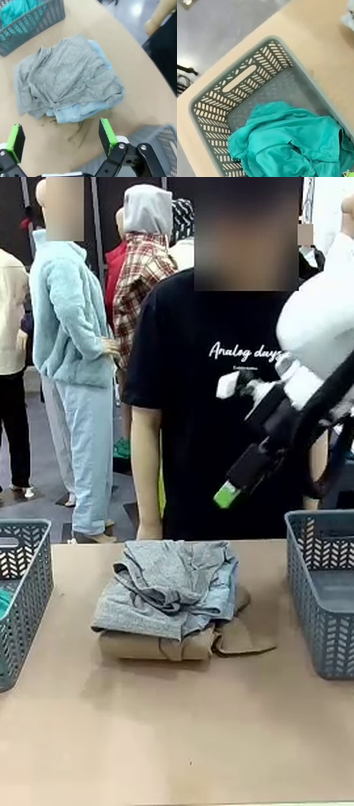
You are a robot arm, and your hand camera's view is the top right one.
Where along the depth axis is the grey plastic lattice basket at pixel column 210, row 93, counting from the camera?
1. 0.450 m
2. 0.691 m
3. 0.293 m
1

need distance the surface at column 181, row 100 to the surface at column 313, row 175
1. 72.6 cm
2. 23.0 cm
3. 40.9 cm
3

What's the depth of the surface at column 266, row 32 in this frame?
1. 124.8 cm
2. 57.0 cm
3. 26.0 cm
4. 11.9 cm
2

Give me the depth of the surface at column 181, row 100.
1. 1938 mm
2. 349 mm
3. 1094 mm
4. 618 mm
4

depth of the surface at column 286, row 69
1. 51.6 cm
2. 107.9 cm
1

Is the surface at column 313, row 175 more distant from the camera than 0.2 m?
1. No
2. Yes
2

